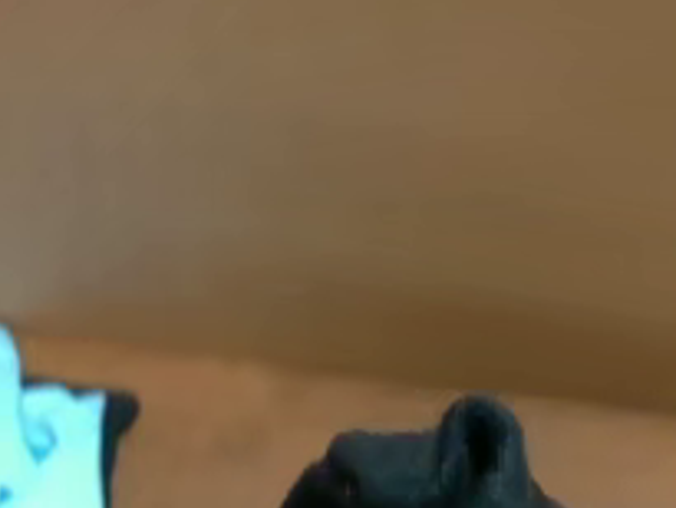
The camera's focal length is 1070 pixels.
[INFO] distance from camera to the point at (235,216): 67.5 centimetres
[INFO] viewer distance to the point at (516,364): 77.0 centimetres
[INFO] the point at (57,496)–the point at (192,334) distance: 14.1 centimetres
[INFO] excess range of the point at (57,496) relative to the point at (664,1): 18.9 centimetres
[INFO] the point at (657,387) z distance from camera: 77.6 centimetres
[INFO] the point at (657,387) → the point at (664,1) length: 35.4 centimetres
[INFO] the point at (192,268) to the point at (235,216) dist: 6.6 centimetres
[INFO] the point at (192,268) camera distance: 72.3 centimetres
